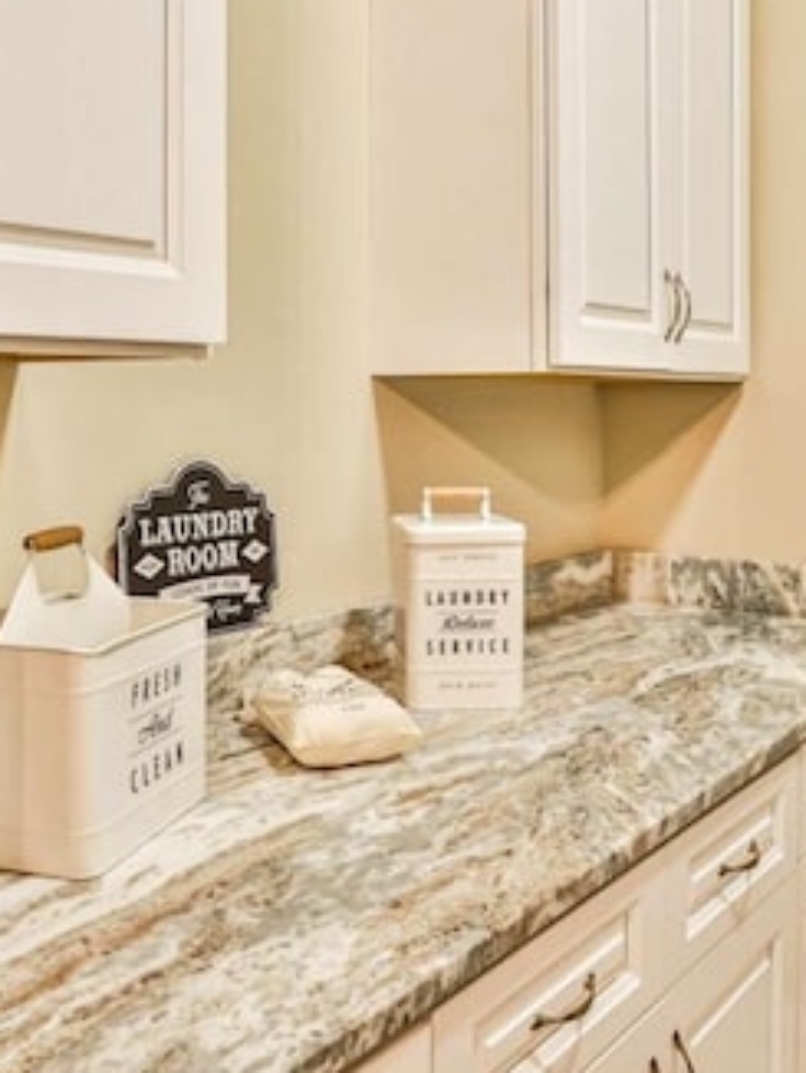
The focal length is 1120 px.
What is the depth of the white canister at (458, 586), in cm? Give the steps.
Edge pixels: (457, 486), (466, 710)
Real size: about 31.4 cm
Apparent size = sqrt((466 - 457)^2 + (710 - 486)^2) = 224 px
Depth = focal length * real size / apparent size = 1120 * 31.4 / 224 = 157.0 cm
